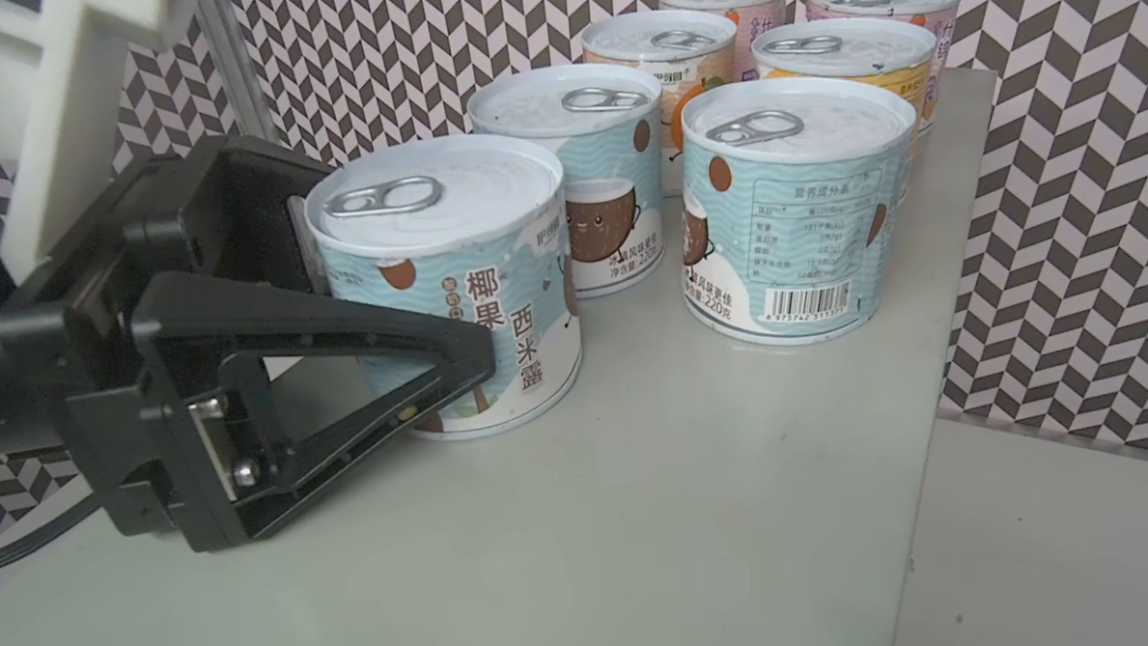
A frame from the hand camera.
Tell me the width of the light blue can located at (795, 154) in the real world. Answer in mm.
66 mm

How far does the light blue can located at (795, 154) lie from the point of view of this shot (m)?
0.189 m

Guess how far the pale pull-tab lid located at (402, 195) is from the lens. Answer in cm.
19.5 cm

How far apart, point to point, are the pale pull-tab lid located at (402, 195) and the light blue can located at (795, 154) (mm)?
117 mm

